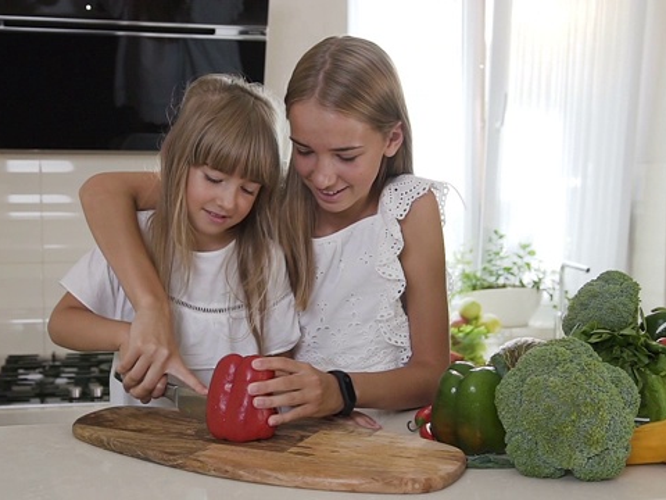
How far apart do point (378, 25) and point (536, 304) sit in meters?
1.06

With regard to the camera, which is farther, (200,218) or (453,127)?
(453,127)

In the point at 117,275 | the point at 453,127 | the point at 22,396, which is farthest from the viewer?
the point at 453,127

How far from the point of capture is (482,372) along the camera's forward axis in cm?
93

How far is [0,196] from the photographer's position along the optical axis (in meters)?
2.41

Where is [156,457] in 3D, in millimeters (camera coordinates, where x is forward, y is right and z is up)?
(885, -183, -215)

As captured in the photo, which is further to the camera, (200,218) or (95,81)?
(95,81)

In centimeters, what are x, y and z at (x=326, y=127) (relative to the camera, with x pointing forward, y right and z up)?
(123, -1, 18)

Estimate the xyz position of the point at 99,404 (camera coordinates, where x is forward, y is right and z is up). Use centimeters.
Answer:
(198, -54, -36)

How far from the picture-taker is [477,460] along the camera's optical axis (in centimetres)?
91

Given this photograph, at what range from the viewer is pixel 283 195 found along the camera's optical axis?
1346mm

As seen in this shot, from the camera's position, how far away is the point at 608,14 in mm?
2956

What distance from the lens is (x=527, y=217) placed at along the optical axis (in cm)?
305

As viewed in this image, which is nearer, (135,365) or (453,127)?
(135,365)

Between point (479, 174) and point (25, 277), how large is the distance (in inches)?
59.6

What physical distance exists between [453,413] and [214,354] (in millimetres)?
510

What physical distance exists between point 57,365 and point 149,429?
4.80ft

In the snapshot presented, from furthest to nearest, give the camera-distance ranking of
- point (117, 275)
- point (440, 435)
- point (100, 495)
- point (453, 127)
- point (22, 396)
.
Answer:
point (453, 127)
point (22, 396)
point (117, 275)
point (440, 435)
point (100, 495)

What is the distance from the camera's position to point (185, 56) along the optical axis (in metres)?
2.29

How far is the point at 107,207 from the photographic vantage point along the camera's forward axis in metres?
1.26

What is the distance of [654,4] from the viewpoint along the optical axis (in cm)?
294

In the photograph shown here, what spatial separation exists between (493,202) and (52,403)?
167 cm

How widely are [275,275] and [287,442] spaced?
429 millimetres
